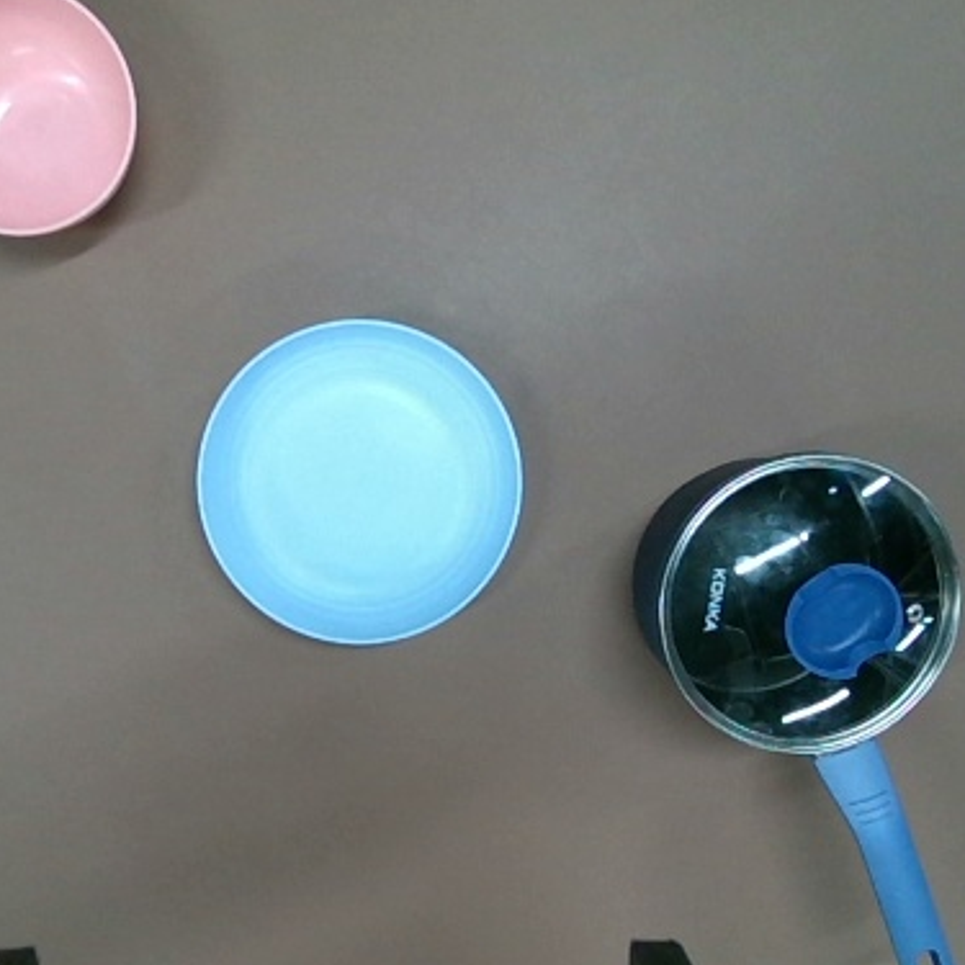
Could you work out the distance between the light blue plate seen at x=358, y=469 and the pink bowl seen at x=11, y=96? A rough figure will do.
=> 30 centimetres
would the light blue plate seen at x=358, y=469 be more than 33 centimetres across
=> No
